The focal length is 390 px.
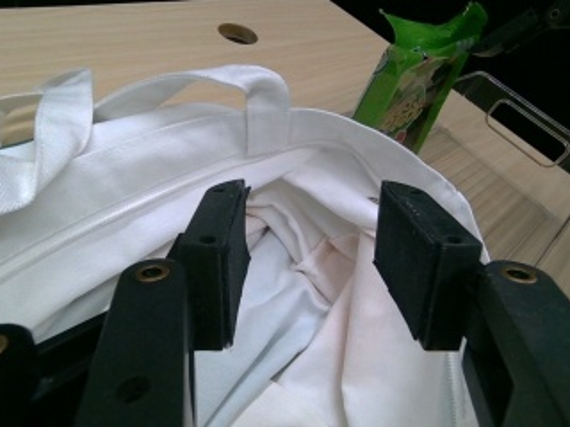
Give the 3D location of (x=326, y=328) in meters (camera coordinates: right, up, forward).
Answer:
(0.024, -0.067, 0.224)

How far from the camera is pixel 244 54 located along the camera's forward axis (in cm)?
44.4

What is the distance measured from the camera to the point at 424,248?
0.265 ft

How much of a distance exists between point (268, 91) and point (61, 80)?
0.518ft

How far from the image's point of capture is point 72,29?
375 mm

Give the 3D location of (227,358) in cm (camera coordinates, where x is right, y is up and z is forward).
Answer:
(-2.8, -7.2, 19.1)

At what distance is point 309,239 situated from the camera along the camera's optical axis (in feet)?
0.862

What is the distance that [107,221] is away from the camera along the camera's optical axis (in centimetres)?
18.2

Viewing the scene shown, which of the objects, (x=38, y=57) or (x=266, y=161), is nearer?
(x=266, y=161)

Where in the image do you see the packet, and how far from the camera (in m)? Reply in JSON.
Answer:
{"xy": [412, 84], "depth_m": 0.251}

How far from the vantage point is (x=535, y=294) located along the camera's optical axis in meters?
0.066

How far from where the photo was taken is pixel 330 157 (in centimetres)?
24.1

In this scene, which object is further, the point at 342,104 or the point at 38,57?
the point at 342,104

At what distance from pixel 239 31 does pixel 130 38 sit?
139 millimetres

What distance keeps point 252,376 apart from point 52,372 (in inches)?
5.61

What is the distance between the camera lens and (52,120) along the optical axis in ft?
0.568

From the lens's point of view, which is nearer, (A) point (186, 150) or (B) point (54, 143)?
(B) point (54, 143)

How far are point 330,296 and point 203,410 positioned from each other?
0.106 meters
